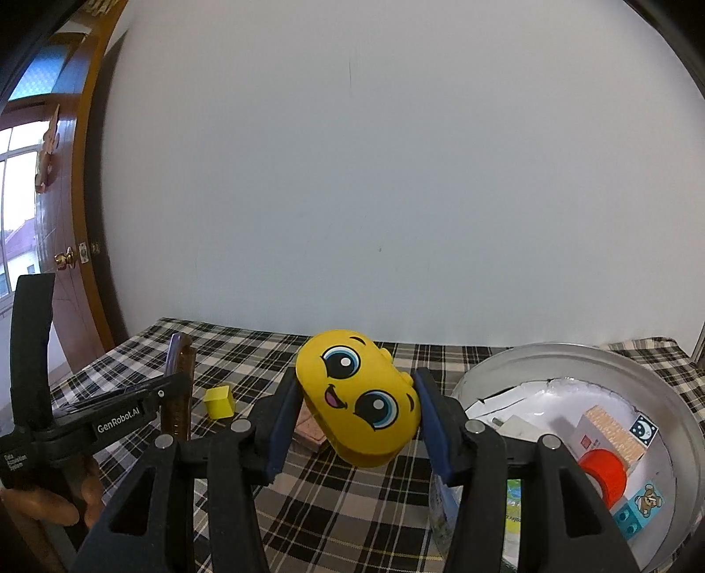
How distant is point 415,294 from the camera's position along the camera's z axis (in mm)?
370

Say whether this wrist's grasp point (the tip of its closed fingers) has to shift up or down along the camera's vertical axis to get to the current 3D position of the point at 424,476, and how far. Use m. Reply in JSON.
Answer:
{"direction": "down", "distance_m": 0.102}

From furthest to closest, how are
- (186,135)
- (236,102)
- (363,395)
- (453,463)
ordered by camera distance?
(186,135) → (236,102) → (363,395) → (453,463)

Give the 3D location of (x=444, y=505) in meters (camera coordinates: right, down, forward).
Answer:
(0.046, 0.106, 0.107)

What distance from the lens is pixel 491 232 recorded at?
1.024ft

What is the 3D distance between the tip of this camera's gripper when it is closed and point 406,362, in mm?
228

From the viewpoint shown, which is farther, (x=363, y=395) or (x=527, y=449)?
(x=363, y=395)

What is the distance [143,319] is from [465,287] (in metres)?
0.77

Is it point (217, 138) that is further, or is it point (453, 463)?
point (217, 138)

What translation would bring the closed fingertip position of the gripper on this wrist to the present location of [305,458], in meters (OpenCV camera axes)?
(-0.045, 0.098, 0.076)

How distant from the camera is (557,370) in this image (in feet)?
0.76

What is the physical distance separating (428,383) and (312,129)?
14.38 inches

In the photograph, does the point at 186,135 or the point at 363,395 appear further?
the point at 186,135

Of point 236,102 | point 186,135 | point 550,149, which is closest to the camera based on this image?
point 550,149

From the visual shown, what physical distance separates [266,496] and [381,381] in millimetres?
158

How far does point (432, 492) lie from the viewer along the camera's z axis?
16.2 cm

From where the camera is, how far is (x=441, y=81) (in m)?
0.25

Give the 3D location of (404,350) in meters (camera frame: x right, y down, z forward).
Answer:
(0.068, 0.066, 0.373)

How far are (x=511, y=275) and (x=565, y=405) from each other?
0.19 meters

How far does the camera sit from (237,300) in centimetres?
45.6

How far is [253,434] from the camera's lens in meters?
0.07

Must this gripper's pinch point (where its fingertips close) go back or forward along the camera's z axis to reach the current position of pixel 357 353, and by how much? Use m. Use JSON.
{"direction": "back", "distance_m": 0.019}

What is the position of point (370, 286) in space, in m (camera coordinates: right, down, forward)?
(0.020, -0.024, 0.383)

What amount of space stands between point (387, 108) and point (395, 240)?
0.18m

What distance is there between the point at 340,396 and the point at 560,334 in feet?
1.29

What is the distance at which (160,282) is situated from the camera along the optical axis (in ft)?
1.68

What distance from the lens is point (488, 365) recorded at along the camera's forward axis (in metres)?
0.22
